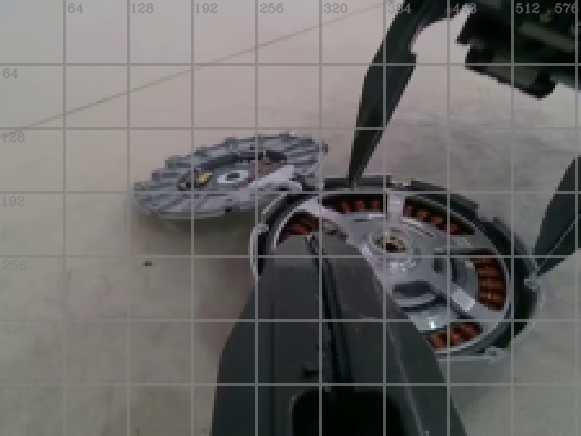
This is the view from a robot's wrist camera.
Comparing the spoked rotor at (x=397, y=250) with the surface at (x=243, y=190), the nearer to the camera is the spoked rotor at (x=397, y=250).
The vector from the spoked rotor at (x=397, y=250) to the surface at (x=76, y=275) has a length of 12.1 cm.
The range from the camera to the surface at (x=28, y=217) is 20.2 cm.
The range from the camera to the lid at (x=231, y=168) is 22.0 cm.
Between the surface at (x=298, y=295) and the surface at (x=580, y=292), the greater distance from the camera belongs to the surface at (x=580, y=292).
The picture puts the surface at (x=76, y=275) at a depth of 17.3 cm.
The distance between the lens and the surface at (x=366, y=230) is 16.4 cm.
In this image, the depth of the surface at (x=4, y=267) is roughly 17.6 cm.
